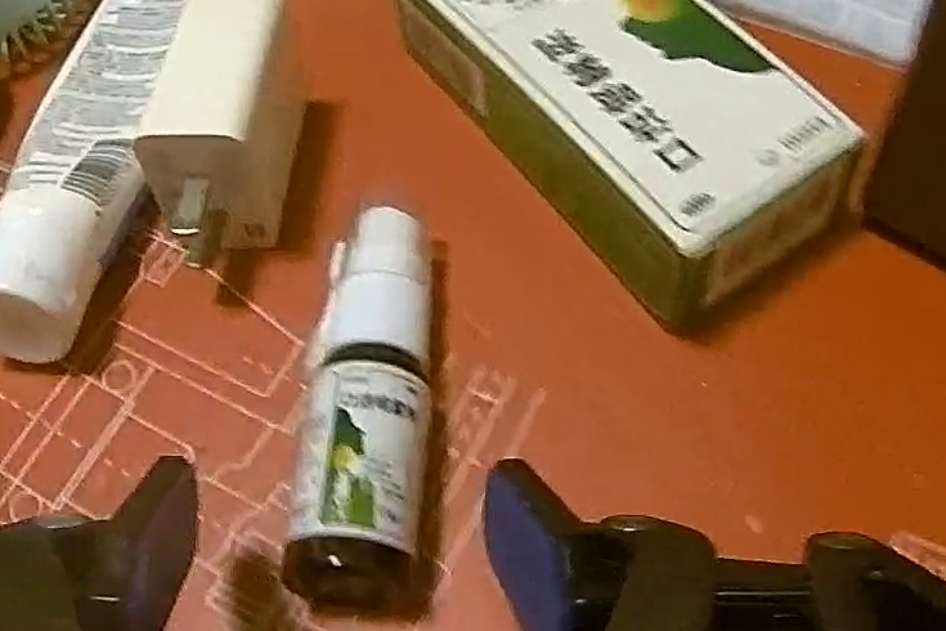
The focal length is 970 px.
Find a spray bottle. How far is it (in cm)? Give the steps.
Location: (362, 389)
Edges: (302, 401), (433, 417)
Size in the image = √((433 - 302)² + (417 - 401)²) = 132 px
Real size ≈ 2.5 cm
Distance = focal length · real size / size in the image = 970 · 2.5 / 132 = 18.4 cm
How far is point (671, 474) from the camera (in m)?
0.18
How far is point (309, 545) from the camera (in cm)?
16.3
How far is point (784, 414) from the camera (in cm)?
18.3
